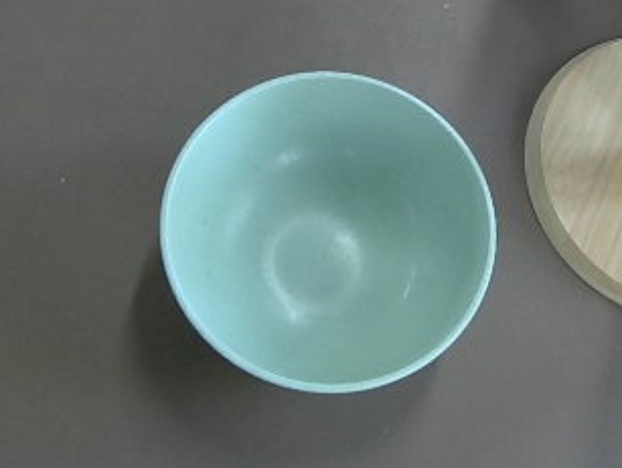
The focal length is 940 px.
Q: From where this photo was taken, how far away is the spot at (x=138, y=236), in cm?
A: 43.0
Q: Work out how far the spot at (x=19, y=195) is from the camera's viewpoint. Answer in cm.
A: 43.1
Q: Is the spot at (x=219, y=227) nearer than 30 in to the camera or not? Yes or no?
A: yes
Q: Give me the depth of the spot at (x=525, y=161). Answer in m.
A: 0.452
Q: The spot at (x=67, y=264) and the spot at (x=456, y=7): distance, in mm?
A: 228
